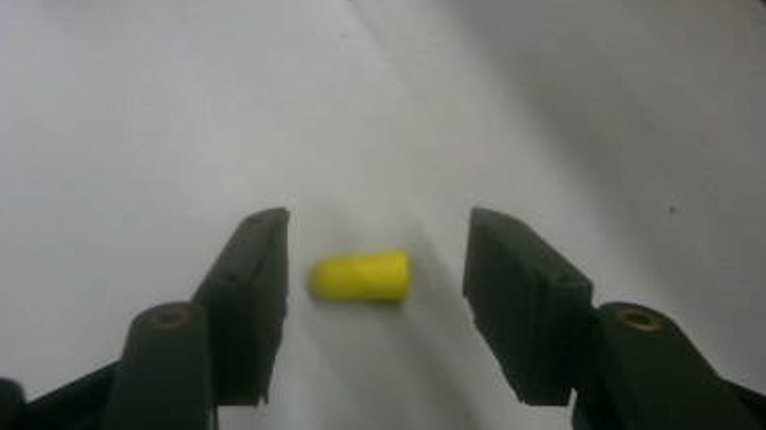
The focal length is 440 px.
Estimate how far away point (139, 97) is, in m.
0.137
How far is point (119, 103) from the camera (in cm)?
13.6
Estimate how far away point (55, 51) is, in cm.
14.1
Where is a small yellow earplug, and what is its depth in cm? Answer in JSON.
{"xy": [360, 276], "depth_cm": 10.9}
